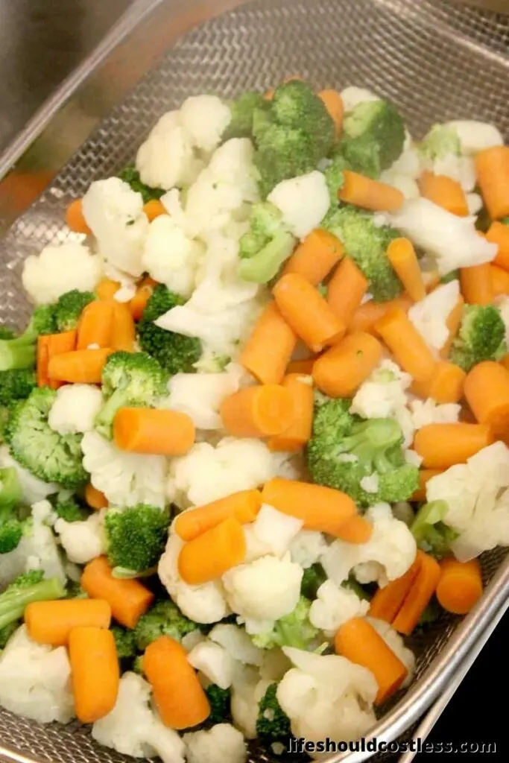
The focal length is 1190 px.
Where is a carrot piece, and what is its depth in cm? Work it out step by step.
Position in the image: (311, 504)
Opposite edges: (262, 488), (351, 518)
Size in pixels = sqrt((351 - 262)**2 + (518 - 488)**2) = 94 px
Physical size ~ 3.7 cm
Depth = focal length * physical size / size in pixels = 1190 * 3.7 / 94 = 46.8 cm
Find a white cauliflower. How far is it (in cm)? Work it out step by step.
Position in the image: (374, 552)
Opposite edges: (326, 574), (411, 533)
Size in pixels = sqrt((411 - 326)**2 + (574 - 533)**2) = 94 px
Physical size ~ 3.8 cm
Depth = focal length * physical size / size in pixels = 1190 * 3.8 / 94 = 48.1 cm
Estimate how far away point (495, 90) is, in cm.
59.7
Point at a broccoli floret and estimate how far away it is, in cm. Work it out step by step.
Position in the image: (44, 442)
Opposite edges: (19, 401), (73, 488)
Size in pixels = sqrt((73 - 19)**2 + (488 - 401)**2) = 102 px
Physical size ~ 4.4 cm
Depth = focal length * physical size / size in pixels = 1190 * 4.4 / 102 = 51.3 cm
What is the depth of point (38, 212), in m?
0.58
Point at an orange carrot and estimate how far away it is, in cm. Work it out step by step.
Position in the image: (93, 672)
Opposite edges: (92, 627), (95, 722)
Size in pixels = sqrt((95 - 92)**2 + (722 - 627)**2) = 95 px
Physical size ~ 3.7 cm
Depth = focal length * physical size / size in pixels = 1190 * 3.7 / 95 = 46.3 cm
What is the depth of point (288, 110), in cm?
52.3
